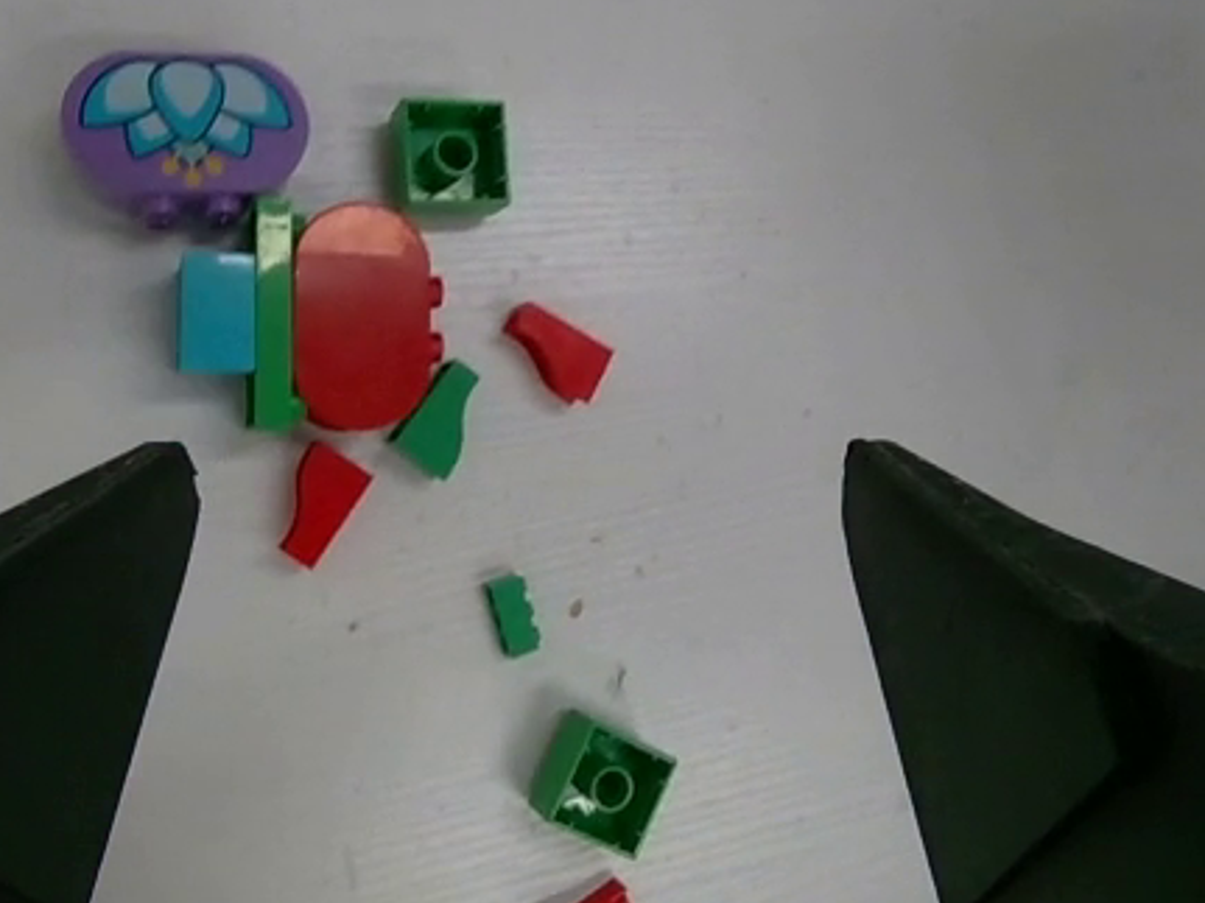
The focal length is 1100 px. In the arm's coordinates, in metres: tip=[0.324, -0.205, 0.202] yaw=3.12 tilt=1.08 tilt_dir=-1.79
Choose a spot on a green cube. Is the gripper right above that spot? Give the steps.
Green cube: at (605, 778)
Going straight down, the gripper lands at: (323, 494)
Offset right in the picture ≈ 0.087 m
Offset up in the picture ≈ -0.085 m
Picture right, in the arm's axes = (cos(yaw), sin(yaw)) = (cos(3.12), sin(3.12)) = (-1.000, 0.022)
Picture up, in the arm's axes = (-sin(yaw), cos(yaw)) = (-0.022, -1.000)
Move = offset right × picture right + offset up × picture up = 0.087 × (-1.000, 0.022) + (-0.085) × (-0.022, -1.000) = (-0.085, 0.087) m
Goal = tip + move = (0.324, -0.205) + (-0.085, 0.087) = (0.239, -0.118) m
Length of the move = √((-0.085)² + 0.087²) = 0.122 m
Lined up (within 0.02 m)? 0.122 ≥ 0.02, so no
